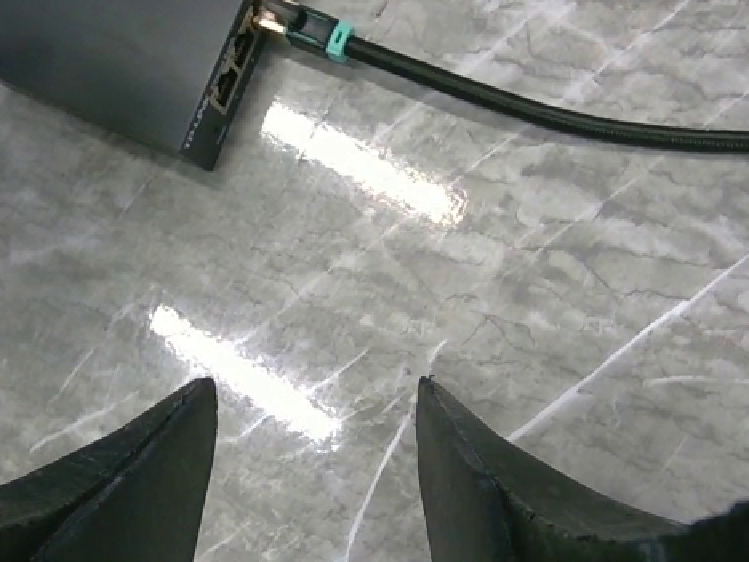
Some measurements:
how far the switch at (117, 21) from gripper fingers 15.3 centimeters
